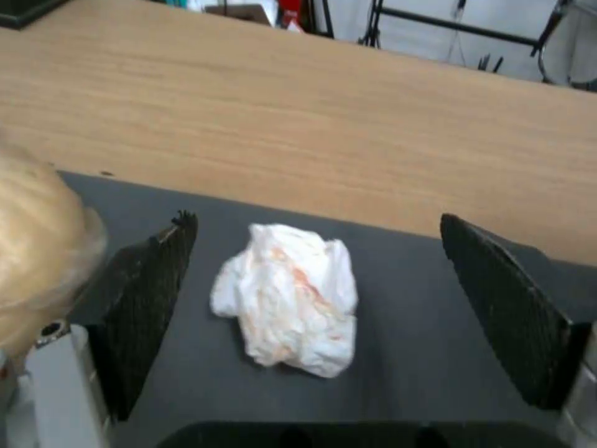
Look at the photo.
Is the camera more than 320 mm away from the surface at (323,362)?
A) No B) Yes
A
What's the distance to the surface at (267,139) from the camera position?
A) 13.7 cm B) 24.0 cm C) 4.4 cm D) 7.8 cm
B
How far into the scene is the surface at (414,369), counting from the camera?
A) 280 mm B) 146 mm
B
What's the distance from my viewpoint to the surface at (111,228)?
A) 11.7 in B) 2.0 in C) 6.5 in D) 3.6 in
C
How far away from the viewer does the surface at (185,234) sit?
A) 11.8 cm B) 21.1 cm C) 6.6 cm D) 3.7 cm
A
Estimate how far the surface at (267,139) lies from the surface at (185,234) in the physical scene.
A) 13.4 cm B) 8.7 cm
A
